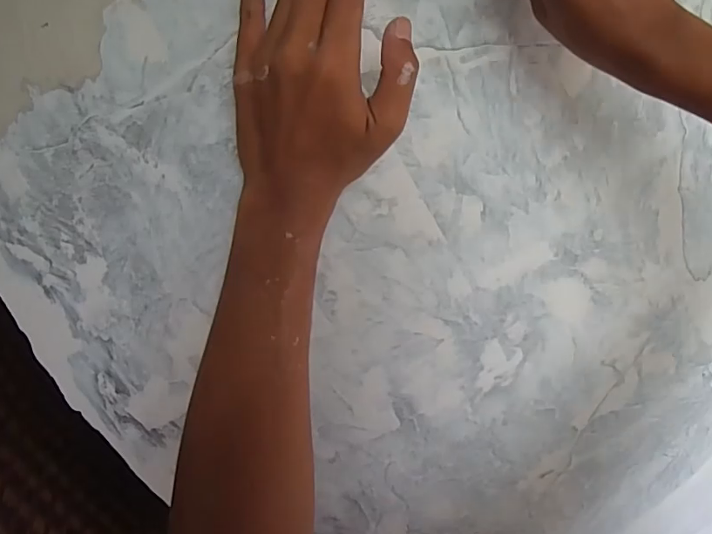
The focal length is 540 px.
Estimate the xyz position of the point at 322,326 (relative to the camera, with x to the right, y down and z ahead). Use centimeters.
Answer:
(-2.3, 4.0, 36.1)

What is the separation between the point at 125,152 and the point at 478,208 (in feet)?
0.780

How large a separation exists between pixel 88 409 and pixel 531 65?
39.2 centimetres

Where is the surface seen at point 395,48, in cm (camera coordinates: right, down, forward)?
(1.6, -11.2, 25.8)

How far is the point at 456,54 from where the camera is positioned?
1.064 feet

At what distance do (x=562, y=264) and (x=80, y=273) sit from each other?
345 mm

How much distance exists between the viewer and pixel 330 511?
1.334 feet

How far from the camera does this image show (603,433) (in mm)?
438

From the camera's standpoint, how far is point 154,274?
1.082ft

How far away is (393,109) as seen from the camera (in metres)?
0.272

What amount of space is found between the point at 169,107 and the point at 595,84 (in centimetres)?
29.2

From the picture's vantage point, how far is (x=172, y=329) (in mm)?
341

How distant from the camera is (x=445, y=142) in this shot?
0.342 meters

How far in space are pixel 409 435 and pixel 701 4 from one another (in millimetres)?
432

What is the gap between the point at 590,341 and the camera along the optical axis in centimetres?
40.5

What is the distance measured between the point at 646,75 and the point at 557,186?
13.3 centimetres

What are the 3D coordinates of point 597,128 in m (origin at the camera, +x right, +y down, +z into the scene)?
(0.174, -0.104, 0.356)

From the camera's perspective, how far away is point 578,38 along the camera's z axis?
0.258 metres
